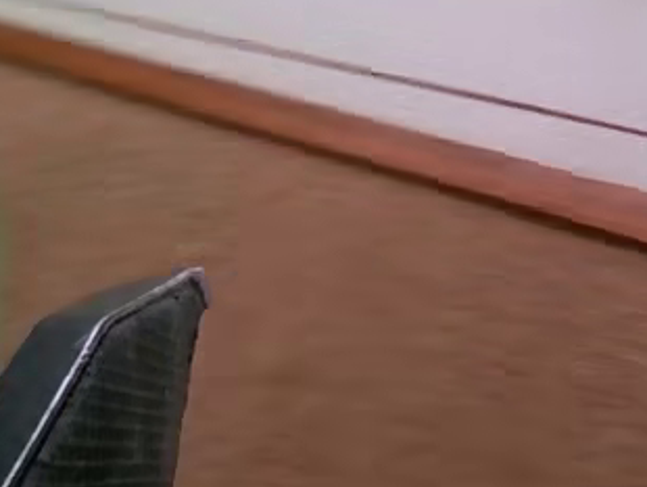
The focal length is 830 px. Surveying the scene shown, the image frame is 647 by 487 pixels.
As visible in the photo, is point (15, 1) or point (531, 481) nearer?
point (531, 481)

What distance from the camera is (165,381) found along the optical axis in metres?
0.091

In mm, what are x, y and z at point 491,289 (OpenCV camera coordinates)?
(46, 12, 219)

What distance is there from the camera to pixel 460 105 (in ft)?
0.911

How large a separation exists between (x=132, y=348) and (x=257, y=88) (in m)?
0.234

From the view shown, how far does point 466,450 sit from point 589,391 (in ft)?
0.108

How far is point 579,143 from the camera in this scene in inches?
9.88

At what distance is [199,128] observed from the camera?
0.981 feet

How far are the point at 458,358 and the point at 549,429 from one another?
3.1cm

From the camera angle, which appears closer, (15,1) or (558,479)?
(558,479)

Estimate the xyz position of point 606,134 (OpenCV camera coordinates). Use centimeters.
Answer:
(8.9, -3.4, 25.1)

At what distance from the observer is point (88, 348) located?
0.076 m

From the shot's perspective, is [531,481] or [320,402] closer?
[531,481]

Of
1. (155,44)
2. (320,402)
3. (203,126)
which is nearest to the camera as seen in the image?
(320,402)

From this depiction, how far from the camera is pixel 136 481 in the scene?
81mm

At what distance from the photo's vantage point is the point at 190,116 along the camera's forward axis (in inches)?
12.01

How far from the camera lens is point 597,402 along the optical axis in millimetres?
190

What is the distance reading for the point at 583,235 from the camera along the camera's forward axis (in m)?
0.223

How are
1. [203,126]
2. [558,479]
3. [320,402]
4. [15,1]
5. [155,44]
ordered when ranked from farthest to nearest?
[15,1] → [155,44] → [203,126] → [320,402] → [558,479]

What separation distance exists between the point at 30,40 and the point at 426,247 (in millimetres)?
226

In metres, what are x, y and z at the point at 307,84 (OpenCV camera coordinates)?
(-0.005, -0.059, 0.306)

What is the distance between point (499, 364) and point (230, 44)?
0.646 ft

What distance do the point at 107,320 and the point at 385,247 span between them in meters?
0.163
